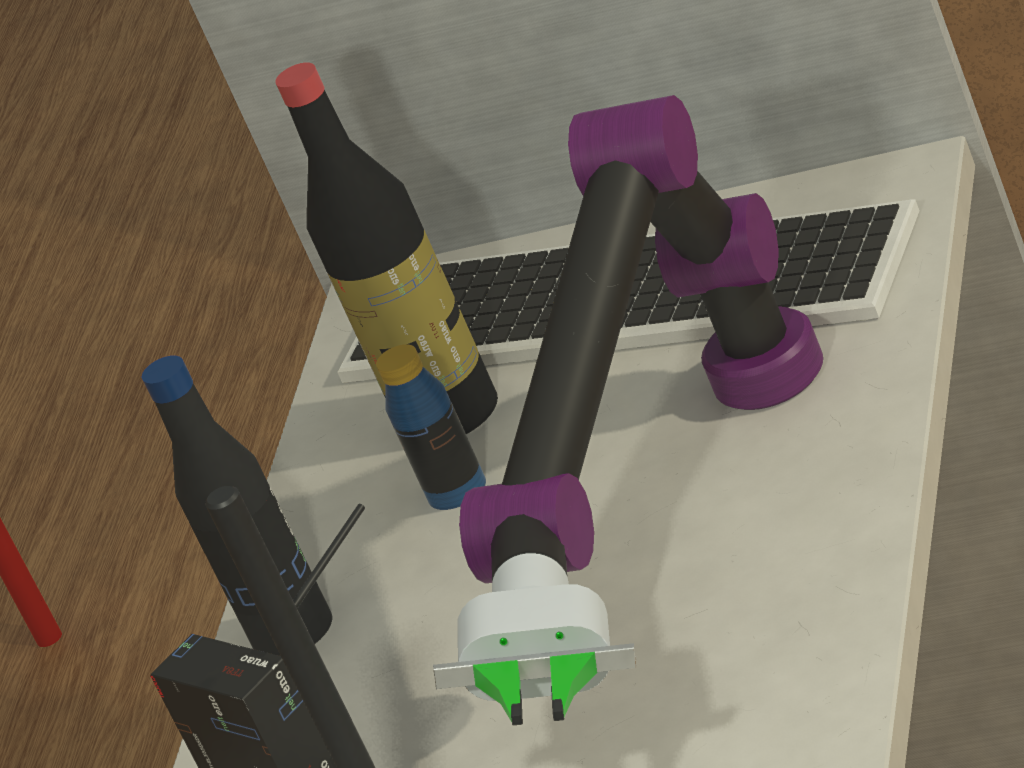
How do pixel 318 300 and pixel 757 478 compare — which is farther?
pixel 318 300

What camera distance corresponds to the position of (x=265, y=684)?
257.1 cm

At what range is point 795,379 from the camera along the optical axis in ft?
9.564

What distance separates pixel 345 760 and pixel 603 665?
166 millimetres

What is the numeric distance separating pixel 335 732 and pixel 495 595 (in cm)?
13.9

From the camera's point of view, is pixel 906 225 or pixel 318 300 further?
pixel 318 300

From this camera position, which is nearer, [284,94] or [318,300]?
[284,94]

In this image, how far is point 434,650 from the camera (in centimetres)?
283.2

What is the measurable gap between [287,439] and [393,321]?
0.602 ft

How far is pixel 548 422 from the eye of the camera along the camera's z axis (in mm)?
2687

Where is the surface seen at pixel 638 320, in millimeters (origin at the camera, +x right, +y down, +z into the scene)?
(92, -46, 3046)

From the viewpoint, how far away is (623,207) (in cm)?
273.6

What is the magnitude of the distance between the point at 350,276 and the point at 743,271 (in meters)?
0.290

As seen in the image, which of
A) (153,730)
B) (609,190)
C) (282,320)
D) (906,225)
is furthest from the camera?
(282,320)

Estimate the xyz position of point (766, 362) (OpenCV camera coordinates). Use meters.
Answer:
(0.176, -0.015, 2.907)

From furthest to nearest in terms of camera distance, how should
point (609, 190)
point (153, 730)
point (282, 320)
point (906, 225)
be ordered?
point (282, 320), point (153, 730), point (906, 225), point (609, 190)

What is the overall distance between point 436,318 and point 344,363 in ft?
0.582

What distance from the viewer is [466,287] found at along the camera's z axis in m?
3.174

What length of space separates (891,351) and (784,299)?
0.107 metres

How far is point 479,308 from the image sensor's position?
3146 millimetres

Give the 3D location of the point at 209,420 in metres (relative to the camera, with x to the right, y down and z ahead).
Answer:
(-0.203, 0.024, 2.811)

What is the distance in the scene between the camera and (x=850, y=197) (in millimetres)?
3112

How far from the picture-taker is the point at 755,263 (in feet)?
9.388
